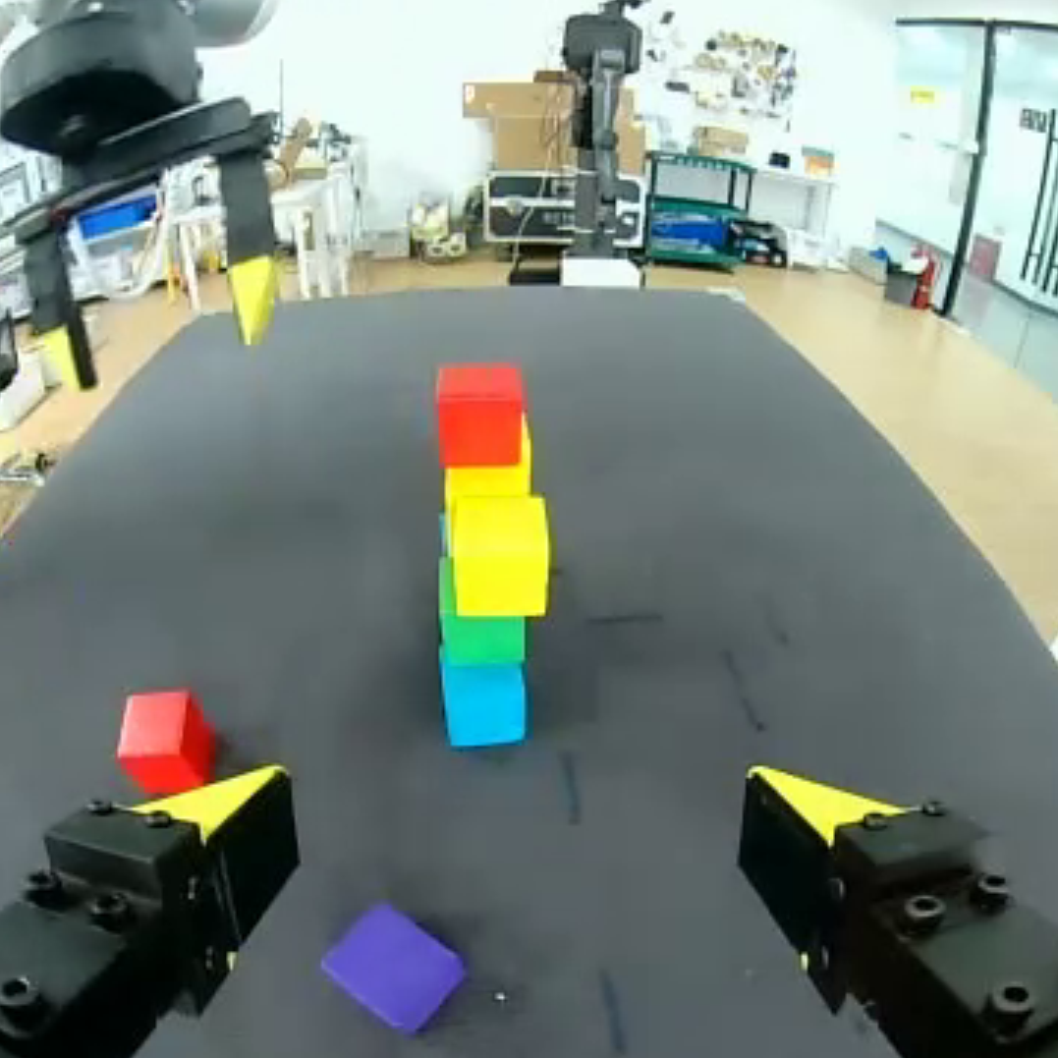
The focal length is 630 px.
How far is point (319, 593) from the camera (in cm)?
30.4
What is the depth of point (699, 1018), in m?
0.158
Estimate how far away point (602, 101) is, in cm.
192.5
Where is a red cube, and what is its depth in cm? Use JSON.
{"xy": [478, 396], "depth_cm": 21.4}
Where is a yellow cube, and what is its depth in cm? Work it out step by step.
Position in the image: (499, 534)
Edges: (499, 499), (499, 614)
Span in pixels = 614 - 499 = 115 px
Physical span ~ 3.9 cm
Depth = focal length * physical span / span in pixels = 630 * 3.9 / 115 = 21.4 cm
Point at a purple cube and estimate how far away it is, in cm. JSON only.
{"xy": [387, 962], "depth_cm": 14.9}
